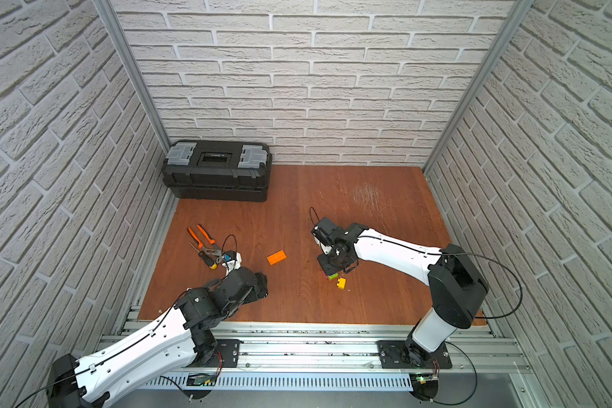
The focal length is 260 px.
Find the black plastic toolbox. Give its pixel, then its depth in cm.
(219, 170), 98.4 cm
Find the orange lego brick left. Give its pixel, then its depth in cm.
(280, 255), 94.7 cm
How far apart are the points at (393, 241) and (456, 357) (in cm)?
50.3
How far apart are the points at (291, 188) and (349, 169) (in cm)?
30.5
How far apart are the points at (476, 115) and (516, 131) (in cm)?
19.9
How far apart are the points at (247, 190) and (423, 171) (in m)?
0.85
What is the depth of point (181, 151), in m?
1.04
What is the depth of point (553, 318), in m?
0.67
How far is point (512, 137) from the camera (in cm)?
79.0
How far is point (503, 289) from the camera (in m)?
0.82
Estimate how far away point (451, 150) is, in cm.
109.4
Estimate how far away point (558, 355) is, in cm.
65.8
